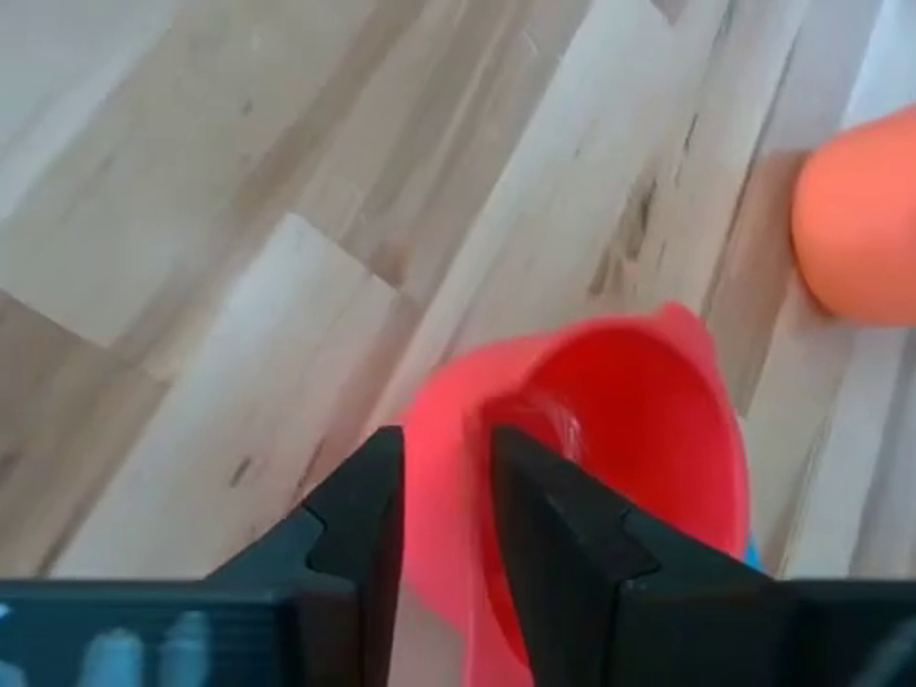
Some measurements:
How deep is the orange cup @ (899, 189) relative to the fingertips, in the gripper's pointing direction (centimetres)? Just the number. 11.7
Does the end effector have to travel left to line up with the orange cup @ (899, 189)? no
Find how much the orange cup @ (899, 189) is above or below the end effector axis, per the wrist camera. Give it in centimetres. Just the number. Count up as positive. 3.6
